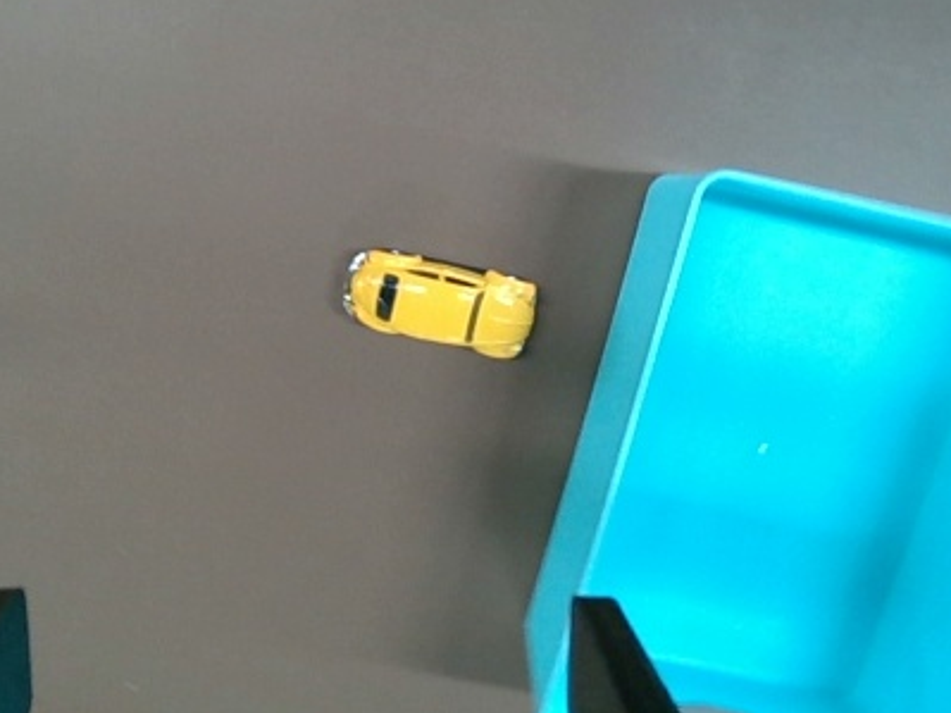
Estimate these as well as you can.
Query: How wide is the yellow beetle car at x=406, y=294 from the gripper's point of view in m? A rough figure will do.
Result: The estimated width of the yellow beetle car at x=406, y=294 is 0.04m.
Query: Check the length of the yellow beetle car at x=406, y=294. [m] A rough figure will do.
Result: At its longest, the yellow beetle car at x=406, y=294 measures roughly 0.11m.
Query: Say the depth of the turquoise bin at x=852, y=430. [m] A rough figure will do.
Result: From where the picture was taken, the turquoise bin at x=852, y=430 is about 0.56m away.
Query: If I drew a straight line from the yellow beetle car at x=406, y=294 to the turquoise bin at x=852, y=430, how long would it be in m? A rough figure will do.
Result: In the real scene, the yellow beetle car at x=406, y=294 and the turquoise bin at x=852, y=430 are separated by 0.29m, point to point.
Query: depth of the yellow beetle car at x=406, y=294
[m] A rough figure will do.
Result: The depth of the yellow beetle car at x=406, y=294 is 0.51m.
